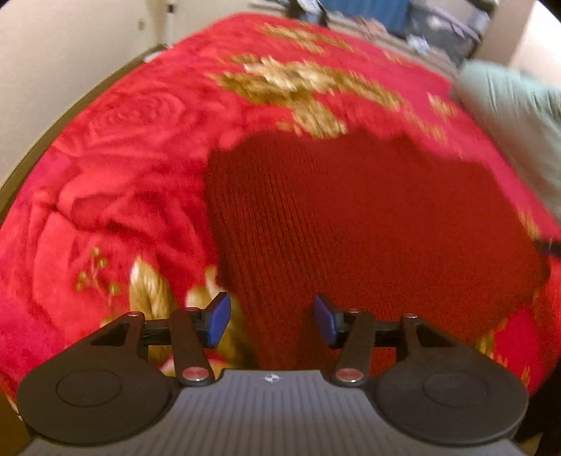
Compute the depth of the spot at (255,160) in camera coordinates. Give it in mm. I'd say 249 millimetres.
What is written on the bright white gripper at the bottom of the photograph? The gripper is black, not white, and no writing is visible on it.
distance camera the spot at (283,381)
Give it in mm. Roughly 58 millimetres from the viewpoint.
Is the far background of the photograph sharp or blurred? Blurred
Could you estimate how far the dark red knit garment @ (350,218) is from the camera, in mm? It's roughly 233 millimetres from the lens.
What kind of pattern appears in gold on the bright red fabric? A floral or leafy pattern
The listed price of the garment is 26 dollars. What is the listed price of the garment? 26 dollars
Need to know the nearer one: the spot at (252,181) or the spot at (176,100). That would be the spot at (252,181).
